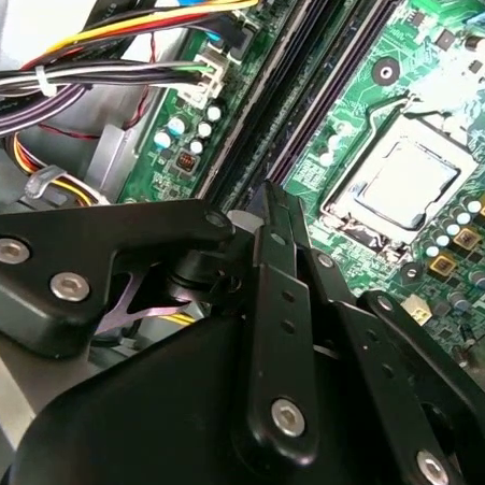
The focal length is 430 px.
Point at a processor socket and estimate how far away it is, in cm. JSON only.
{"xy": [410, 171], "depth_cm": 19.9}
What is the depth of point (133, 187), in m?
0.221
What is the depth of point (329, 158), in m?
0.199
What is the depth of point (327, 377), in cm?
8.5
